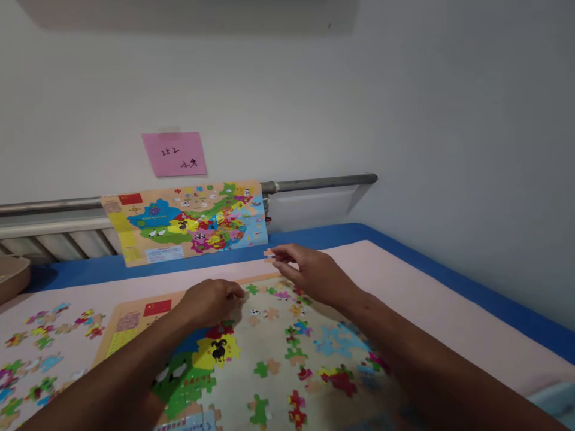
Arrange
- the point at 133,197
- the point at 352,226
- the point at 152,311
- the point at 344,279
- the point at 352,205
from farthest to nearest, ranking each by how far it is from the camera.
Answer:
the point at 352,205
the point at 352,226
the point at 133,197
the point at 152,311
the point at 344,279

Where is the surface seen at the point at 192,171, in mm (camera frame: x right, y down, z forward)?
(-269, -169, 495)

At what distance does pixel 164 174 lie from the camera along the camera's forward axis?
0.464m

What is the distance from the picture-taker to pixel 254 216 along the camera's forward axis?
565 mm

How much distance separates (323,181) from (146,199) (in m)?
0.518

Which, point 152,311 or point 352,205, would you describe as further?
point 352,205

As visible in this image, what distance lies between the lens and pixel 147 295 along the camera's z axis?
35.7cm

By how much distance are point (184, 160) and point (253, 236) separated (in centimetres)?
35.7

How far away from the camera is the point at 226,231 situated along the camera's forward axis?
0.538 metres

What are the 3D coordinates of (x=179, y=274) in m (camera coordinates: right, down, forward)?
(-0.275, 0.205, 0.434)

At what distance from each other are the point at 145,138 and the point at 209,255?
46.2 cm

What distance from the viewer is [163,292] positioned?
371 mm

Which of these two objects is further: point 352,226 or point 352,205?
point 352,205

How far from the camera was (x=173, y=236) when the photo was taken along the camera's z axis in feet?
1.565

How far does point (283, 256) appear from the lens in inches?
14.42

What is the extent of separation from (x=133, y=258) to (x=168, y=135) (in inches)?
17.97

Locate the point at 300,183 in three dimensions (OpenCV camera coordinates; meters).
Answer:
(0.035, -0.128, 0.602)

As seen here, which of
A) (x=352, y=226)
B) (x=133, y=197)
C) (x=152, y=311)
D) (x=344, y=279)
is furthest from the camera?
(x=352, y=226)

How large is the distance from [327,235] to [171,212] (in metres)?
0.523

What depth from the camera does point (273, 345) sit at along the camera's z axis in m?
0.307

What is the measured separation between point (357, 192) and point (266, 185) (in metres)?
0.398

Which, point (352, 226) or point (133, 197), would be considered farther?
point (352, 226)

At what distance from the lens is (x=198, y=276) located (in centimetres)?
43.1
